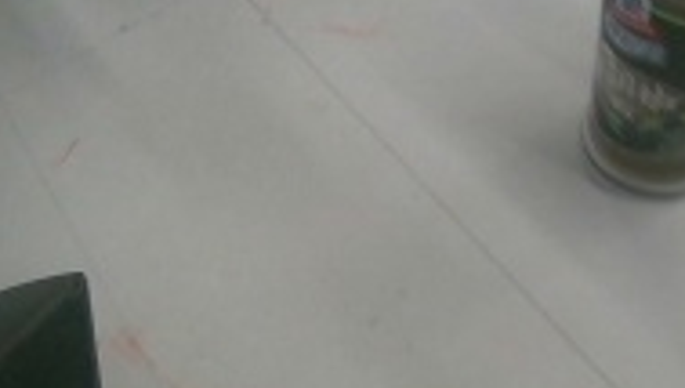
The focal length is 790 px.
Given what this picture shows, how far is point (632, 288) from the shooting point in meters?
0.198

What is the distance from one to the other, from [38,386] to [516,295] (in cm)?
14.6

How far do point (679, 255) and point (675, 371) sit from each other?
3.3 cm

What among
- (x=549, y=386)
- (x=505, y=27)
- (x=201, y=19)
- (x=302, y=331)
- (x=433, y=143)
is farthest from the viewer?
(x=201, y=19)

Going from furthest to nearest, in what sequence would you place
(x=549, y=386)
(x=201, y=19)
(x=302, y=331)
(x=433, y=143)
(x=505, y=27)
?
(x=201, y=19), (x=505, y=27), (x=433, y=143), (x=302, y=331), (x=549, y=386)

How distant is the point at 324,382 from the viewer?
0.655 ft

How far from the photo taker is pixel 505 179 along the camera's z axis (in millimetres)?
225

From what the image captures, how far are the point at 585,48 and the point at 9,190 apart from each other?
7.41 inches

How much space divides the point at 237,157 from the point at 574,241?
10.6 cm

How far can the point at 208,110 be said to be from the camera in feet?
0.865

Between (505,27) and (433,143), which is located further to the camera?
(505,27)

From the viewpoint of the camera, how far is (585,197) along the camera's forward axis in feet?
0.712

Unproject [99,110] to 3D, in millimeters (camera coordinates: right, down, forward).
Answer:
(-80, -27, 273)

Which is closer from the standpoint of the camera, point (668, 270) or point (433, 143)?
point (668, 270)

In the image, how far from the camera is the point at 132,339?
21.8cm

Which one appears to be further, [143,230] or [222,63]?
[222,63]

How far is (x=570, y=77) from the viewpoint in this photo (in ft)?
0.799

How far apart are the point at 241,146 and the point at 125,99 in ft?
0.161

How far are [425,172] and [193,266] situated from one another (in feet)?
0.237

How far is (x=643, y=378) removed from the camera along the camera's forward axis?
0.601 ft

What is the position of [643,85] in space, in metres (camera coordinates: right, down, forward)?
(0.072, -0.026, 0.183)

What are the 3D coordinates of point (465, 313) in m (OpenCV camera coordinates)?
(0.033, 0.032, 0.203)

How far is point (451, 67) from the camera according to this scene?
25.5cm
